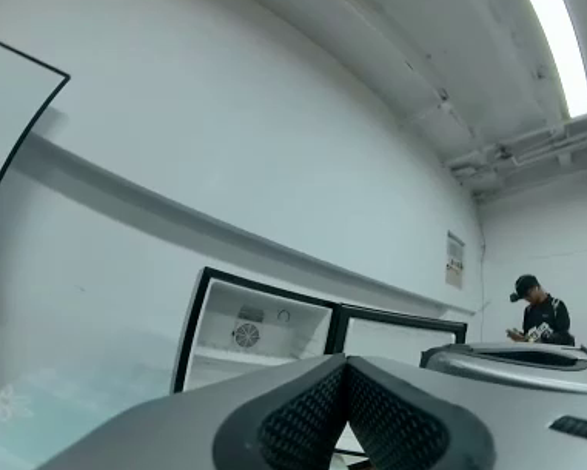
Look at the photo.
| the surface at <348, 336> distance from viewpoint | 0.64 meters |
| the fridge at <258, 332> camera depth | 0.80 meters |
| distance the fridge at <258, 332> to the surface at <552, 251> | 2.88 meters |
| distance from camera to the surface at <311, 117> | 1.40 meters |
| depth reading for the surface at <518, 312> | 1.65 meters |
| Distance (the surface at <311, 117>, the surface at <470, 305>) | 2.44 meters |
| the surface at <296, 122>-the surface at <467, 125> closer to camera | The surface at <296, 122> |
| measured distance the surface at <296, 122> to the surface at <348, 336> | 1.22 meters |
